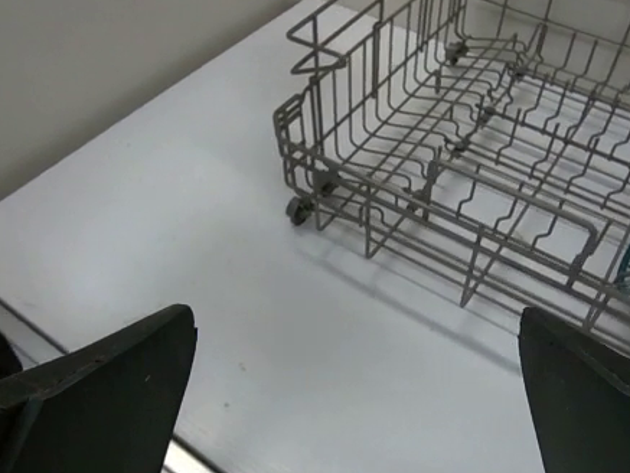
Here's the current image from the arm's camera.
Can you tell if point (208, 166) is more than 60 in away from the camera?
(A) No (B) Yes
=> A
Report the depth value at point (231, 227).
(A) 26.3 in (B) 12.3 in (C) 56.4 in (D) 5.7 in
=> A
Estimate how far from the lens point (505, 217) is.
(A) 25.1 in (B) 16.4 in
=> A
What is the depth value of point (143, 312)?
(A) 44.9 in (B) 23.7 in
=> B
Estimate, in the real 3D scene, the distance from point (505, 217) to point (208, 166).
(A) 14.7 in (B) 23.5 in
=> A
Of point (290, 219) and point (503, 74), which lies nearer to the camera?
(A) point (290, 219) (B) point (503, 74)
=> A
